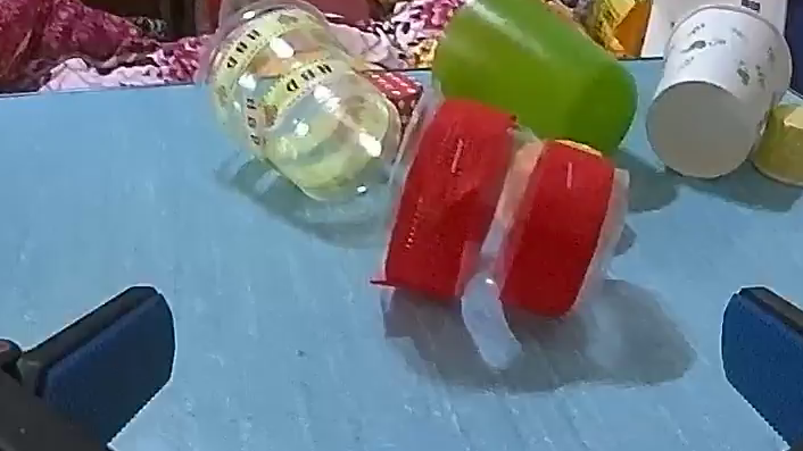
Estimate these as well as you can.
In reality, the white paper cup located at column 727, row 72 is 5 cm wide.
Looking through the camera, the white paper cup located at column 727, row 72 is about 37 cm away.
